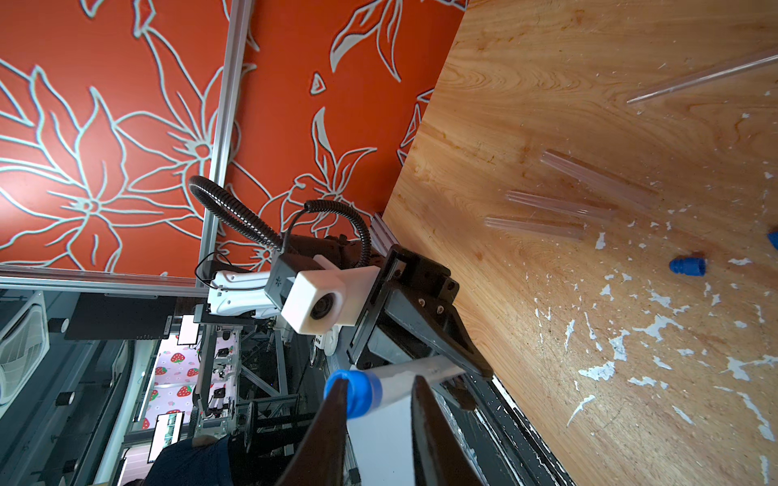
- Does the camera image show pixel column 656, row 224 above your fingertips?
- Yes.
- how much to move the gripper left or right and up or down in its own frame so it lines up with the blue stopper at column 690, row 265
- Right: 0.285 m / down: 0.047 m.
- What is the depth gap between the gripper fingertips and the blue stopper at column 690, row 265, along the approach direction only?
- ~0.154 m.
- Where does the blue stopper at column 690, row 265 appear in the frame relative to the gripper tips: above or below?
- Above.
